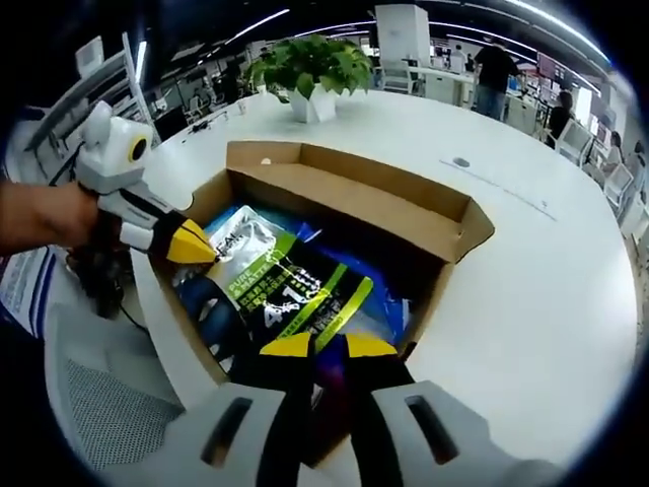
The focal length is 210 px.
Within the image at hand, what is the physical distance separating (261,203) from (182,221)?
10.6 centimetres

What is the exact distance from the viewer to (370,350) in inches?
3.40

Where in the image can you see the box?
(345, 198)

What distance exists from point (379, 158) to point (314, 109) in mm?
326

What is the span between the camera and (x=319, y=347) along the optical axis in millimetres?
122

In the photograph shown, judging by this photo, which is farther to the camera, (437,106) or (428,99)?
(428,99)

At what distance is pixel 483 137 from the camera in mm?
450

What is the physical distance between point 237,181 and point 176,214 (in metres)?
0.107

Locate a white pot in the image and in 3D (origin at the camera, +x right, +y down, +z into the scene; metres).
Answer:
[313, 106], at (-0.034, -0.405, 0.557)

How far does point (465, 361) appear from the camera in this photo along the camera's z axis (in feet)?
0.485

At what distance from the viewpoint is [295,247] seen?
0.593ft

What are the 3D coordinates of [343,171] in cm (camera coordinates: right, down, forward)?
(2.9, -10.9, 33.1)

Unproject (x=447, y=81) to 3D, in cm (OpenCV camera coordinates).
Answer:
(160.3, -207.1, 187.4)

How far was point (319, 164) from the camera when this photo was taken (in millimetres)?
354

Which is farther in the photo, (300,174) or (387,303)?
(300,174)

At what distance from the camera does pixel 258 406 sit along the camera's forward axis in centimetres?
4.7

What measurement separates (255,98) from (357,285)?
1.636m

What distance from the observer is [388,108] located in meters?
0.641

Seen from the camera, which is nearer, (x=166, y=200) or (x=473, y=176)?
(x=473, y=176)

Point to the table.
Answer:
(527, 264)
